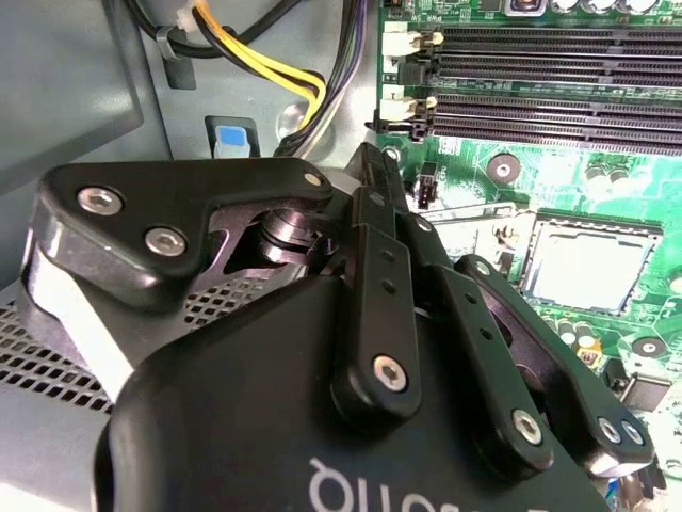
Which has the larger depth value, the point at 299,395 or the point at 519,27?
point at 519,27
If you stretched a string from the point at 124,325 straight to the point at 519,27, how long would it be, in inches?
5
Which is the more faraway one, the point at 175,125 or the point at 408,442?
point at 175,125
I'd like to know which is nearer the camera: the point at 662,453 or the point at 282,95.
point at 282,95
